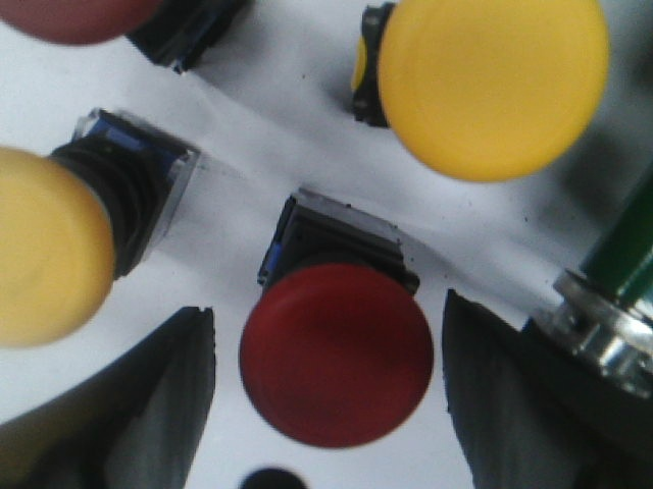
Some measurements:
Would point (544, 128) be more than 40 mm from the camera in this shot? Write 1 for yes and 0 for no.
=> 1
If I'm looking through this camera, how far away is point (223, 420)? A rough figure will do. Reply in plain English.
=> About 185 mm.
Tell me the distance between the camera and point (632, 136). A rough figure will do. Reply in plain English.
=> It's 160 mm away.
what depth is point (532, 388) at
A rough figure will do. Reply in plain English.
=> I'd say 83 mm.
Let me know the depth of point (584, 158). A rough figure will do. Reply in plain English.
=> I'd estimate 162 mm.
